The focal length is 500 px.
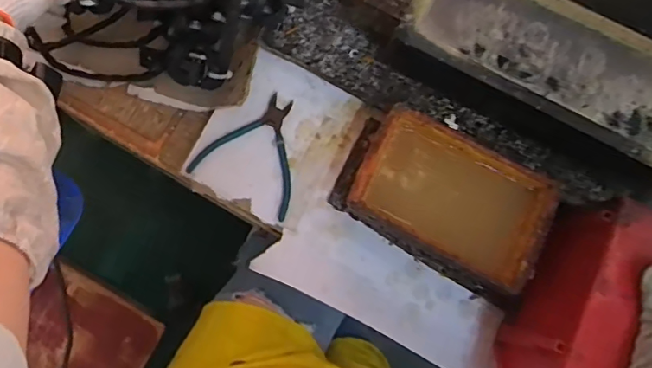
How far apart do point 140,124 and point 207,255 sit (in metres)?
0.699

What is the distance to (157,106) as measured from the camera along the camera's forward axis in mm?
626

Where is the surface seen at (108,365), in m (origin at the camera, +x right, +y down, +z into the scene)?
(-0.290, 0.241, 0.650)

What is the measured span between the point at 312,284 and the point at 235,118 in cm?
21.8

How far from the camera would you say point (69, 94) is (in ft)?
1.983

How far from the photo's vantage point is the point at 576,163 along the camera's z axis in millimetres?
655

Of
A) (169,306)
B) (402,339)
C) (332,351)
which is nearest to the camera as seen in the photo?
(402,339)

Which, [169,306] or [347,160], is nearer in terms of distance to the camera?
[347,160]

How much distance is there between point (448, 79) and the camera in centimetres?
63.3

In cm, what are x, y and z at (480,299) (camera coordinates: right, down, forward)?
(17.3, 13.0, 61.3)

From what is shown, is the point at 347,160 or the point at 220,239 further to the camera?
the point at 220,239

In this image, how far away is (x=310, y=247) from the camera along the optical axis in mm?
593

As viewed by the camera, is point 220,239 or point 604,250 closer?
point 604,250

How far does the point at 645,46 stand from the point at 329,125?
37.3cm

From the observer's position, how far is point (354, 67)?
0.638 metres

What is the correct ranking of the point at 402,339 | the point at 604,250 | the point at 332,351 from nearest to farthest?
1. the point at 604,250
2. the point at 402,339
3. the point at 332,351

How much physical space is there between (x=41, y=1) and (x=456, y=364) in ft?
1.909

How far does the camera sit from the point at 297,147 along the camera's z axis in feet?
2.010

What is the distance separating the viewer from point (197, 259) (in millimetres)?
1269

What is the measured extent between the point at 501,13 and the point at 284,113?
27.5cm

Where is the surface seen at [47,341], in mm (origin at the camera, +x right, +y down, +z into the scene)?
(-374, 211, 642)

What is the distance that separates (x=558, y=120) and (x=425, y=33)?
0.176m

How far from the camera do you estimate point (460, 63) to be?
579 millimetres
